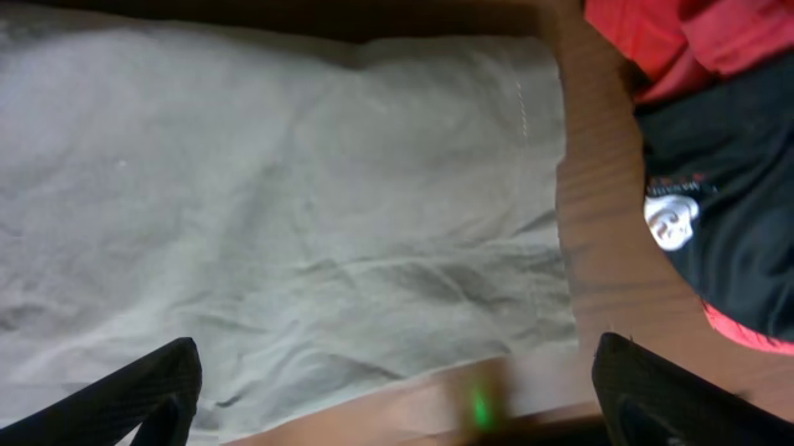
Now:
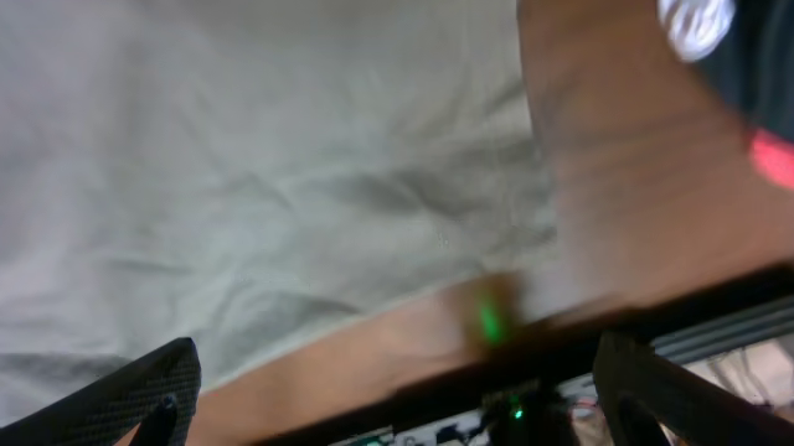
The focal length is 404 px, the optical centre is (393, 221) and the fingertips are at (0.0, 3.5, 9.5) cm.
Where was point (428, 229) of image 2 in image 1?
[466, 314]
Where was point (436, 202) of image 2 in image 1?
[474, 294]
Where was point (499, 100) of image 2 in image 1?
[535, 222]
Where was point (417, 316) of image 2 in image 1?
[425, 399]
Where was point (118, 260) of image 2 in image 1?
[206, 320]
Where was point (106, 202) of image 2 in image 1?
[210, 274]
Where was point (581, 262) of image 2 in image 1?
[568, 374]
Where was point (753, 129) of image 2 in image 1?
[708, 300]
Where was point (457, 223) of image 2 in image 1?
[490, 312]
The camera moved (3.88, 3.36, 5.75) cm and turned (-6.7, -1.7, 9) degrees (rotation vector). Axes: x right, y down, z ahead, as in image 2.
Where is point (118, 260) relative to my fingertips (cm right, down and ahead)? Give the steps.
Same point in image 1: (206, 320)
Lens distortion: small
With the camera's turn undone = (206, 320) rotated by (6.7, 1.7, -9) degrees = (238, 296)
Shift in x = 238 - 118 = 120 px
Pixels from centre = 238 - 393 = -155 px
Depth = (focal length * move right - pixels from centre * move ahead) / shift = (404 * 3.88 - (-155) * 5.75) / 120 = (1567.52 - (-891.25)) / 120 = 2458.77 / 120 = 20.5 cm
Right of the camera = (x - centre x) * depth / focal length = (118 - 393) * 20.5 / 404 = -14.0 cm
Down from the camera = (y - centre y) * depth / focal length = (260 - 221) * 20.5 / 404 = 2.0 cm
Offset = (right, down, depth) - fingertips = (-14.0, 2.0, 20.5) - (0.0, 3.5, 9.5) = (-14.0, -1.5, 11.0) cm
Between the fingers? no
